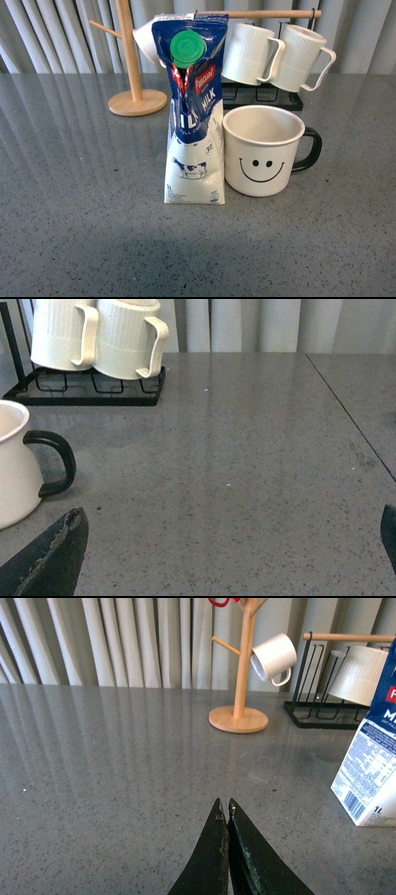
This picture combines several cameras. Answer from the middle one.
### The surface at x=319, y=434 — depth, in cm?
about 45.0 cm

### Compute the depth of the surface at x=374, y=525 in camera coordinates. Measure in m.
about 0.318 m

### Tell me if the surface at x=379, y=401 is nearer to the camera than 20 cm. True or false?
false

